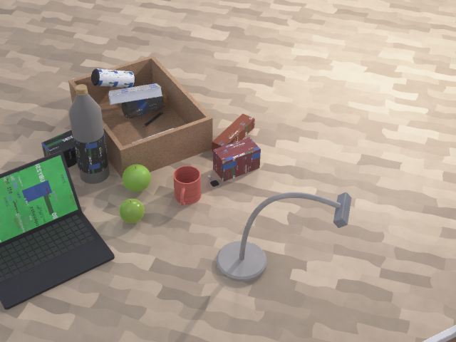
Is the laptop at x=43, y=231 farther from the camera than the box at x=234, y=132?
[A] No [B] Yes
A
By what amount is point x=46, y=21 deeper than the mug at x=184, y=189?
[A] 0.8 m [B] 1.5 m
A
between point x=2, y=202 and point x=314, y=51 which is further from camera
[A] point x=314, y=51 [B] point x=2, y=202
A
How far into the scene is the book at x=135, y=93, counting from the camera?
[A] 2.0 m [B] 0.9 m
A
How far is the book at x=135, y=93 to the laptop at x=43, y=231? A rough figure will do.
0.5 m.
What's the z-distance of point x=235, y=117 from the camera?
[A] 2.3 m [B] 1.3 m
A
